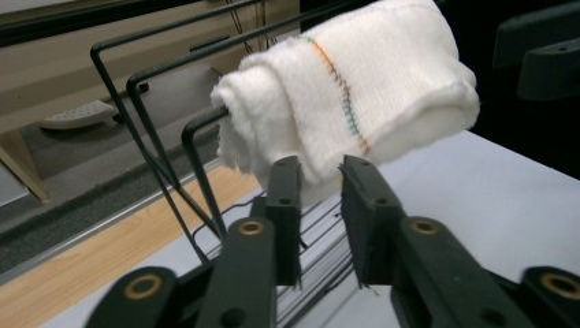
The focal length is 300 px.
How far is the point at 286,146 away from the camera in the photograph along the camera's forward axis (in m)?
0.126

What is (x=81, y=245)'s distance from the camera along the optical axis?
1.291 ft

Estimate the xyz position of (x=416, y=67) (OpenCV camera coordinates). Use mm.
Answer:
(60, -46, 140)

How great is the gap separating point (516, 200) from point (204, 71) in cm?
199.7

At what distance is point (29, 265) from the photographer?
102.9 centimetres

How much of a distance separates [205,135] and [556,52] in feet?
4.984

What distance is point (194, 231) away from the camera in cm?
38.2

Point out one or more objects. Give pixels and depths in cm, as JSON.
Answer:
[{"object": "wooden board", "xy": [84, 274], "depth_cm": 36.3}, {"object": "towel", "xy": [349, 96], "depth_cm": 13.0}]

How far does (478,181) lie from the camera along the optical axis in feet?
1.434

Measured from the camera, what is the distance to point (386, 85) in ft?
0.444

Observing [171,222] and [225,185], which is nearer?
[171,222]

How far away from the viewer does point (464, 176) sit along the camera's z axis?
44.4 cm

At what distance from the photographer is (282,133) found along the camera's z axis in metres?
0.123

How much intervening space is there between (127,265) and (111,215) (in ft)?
3.166

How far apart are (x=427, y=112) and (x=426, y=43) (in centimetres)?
3.6

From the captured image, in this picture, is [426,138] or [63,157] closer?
[426,138]

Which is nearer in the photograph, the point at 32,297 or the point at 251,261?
the point at 251,261

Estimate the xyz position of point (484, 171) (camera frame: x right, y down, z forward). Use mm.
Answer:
(297, 11, 451)
